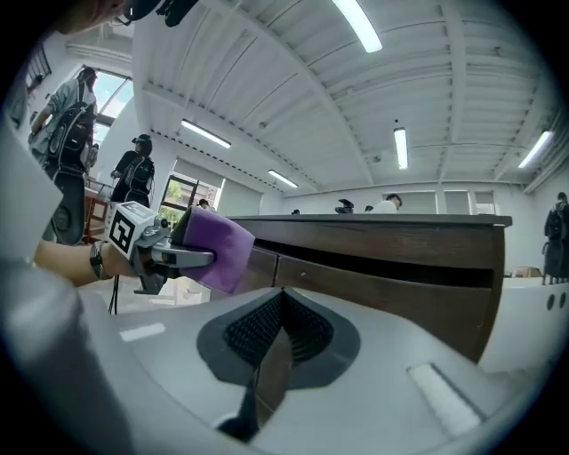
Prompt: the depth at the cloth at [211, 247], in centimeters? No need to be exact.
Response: around 20 centimeters

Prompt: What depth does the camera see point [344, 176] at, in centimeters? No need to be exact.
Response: around 384 centimeters

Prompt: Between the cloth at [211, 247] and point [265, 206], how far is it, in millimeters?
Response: around 5535 millimeters

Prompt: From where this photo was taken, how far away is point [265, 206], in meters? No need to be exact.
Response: around 5.66 meters

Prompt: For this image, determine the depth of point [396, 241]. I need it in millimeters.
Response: around 151 millimeters

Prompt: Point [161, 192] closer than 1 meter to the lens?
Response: nope

